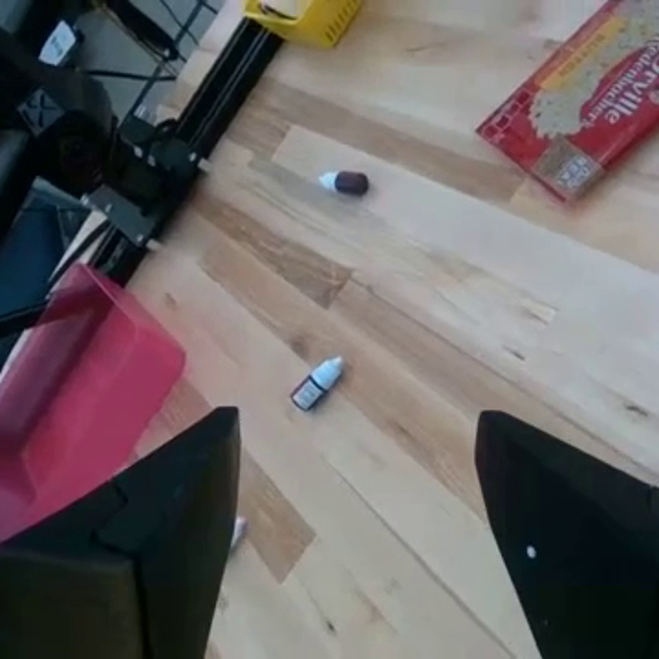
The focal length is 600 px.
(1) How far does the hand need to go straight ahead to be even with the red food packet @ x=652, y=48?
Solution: 31.9 cm
